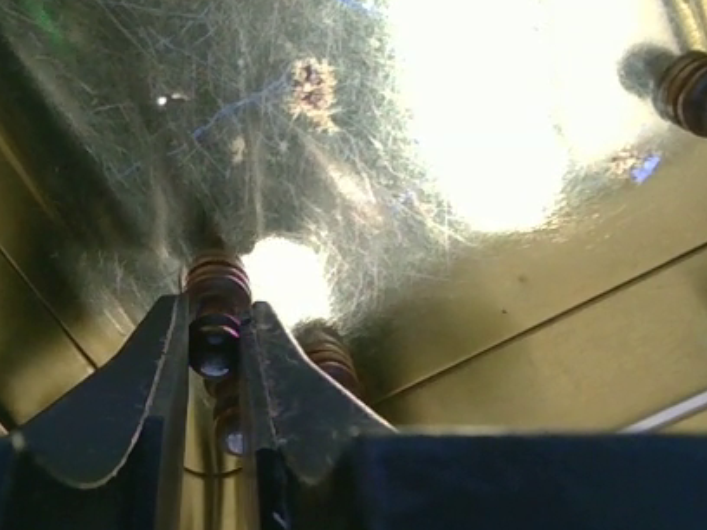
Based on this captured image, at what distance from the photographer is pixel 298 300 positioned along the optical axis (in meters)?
0.17

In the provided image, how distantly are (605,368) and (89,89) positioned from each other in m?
0.12

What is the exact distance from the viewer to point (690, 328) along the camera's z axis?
17.0cm

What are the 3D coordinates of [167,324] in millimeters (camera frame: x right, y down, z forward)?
(-31, 10, 123)

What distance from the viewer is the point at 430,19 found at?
0.15 metres

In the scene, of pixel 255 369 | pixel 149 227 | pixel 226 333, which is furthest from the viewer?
pixel 149 227

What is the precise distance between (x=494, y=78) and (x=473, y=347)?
65mm

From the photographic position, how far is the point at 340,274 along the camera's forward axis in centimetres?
17.3

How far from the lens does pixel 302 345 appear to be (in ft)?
0.59

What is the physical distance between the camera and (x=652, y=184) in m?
0.18

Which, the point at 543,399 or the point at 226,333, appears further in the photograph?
the point at 543,399

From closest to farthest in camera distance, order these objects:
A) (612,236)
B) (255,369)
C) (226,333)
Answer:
(255,369), (226,333), (612,236)

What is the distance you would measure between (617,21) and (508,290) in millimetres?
63

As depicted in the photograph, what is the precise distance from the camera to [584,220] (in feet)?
0.59

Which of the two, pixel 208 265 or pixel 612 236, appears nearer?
pixel 208 265

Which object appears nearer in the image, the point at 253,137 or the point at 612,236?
the point at 253,137

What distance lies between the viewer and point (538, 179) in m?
0.17

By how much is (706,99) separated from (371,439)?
0.477 ft

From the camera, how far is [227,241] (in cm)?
16.4

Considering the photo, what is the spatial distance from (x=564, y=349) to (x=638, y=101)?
57mm

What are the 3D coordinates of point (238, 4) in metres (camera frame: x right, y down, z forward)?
(-0.022, -0.051, 0.142)

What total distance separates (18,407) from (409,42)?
0.338 feet

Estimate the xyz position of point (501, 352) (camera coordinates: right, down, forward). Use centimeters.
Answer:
(3.4, 2.1, 18.9)
